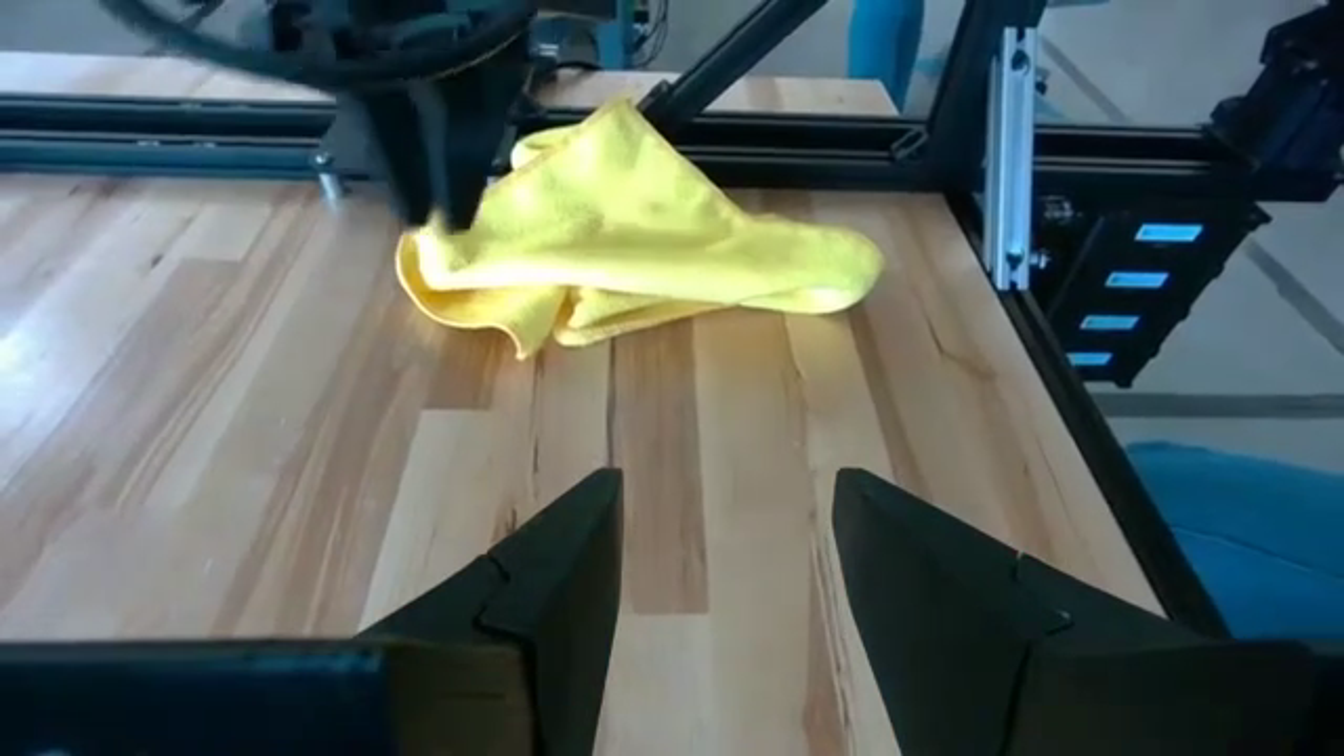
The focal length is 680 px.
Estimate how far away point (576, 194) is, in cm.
37.5
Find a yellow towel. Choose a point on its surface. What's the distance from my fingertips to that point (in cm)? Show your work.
Where the fingertips would meet: at (740, 502), depth ≈ 11.0 cm
Yellow towel: at (610, 248), depth ≈ 35.9 cm
Ahead = object depth - fingertip depth = 35.9 - 11.0 = 24.9 cm
Right of the fingertips ≈ -4.6 cm
Down from the fingertips ≈ -9.0 cm
Straight-line distance = √(ahead² + right² + down²) = √(24.9² + (-4.6)² + (-9.0)²) = 26.9 cm
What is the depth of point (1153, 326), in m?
0.539
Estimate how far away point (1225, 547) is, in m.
0.293
